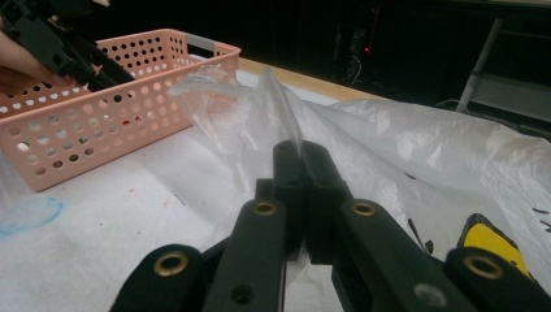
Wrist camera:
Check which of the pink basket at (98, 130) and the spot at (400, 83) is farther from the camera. The spot at (400, 83)
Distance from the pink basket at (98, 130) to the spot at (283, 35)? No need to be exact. 1282 mm
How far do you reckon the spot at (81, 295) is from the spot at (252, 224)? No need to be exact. 199 mm
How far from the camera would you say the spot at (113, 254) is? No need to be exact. 221 mm
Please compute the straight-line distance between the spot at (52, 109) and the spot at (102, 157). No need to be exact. 72 mm
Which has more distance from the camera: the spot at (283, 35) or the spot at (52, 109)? The spot at (283, 35)
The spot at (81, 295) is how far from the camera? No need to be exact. 195 mm
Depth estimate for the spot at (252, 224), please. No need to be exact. 67 mm
